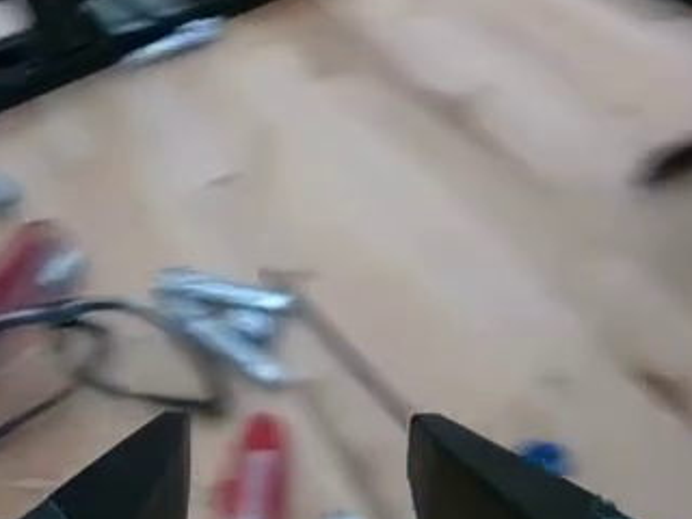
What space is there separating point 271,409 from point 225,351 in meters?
0.037

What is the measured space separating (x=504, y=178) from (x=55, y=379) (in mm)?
266

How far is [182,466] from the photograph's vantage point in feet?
0.290

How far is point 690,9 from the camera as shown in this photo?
1.682 feet

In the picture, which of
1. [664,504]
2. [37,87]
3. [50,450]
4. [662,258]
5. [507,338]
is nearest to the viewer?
[664,504]

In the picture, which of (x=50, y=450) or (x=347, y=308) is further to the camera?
(x=347, y=308)

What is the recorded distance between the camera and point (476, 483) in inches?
3.28

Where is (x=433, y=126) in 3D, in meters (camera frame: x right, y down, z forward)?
(0.051, -0.080, 0.447)

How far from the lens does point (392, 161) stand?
0.428 meters

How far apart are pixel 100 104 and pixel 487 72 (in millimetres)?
267

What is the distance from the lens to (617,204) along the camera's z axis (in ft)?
1.285

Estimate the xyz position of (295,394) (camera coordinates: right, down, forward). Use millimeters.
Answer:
(-24, 63, 320)

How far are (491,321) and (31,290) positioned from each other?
9.54 inches

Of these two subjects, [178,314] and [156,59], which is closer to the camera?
[178,314]

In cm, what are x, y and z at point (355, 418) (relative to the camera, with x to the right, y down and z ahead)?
(0.4, 7.1, 31.1)

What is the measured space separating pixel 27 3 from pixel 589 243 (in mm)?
402

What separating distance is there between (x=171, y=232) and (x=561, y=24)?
305mm

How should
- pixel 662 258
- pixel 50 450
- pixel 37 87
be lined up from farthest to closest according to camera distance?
1. pixel 37 87
2. pixel 662 258
3. pixel 50 450

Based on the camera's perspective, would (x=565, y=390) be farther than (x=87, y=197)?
No

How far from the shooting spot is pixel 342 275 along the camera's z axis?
368mm

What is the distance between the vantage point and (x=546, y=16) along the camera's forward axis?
1.713ft

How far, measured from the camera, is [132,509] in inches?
2.65

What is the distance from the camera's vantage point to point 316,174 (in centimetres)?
42.5
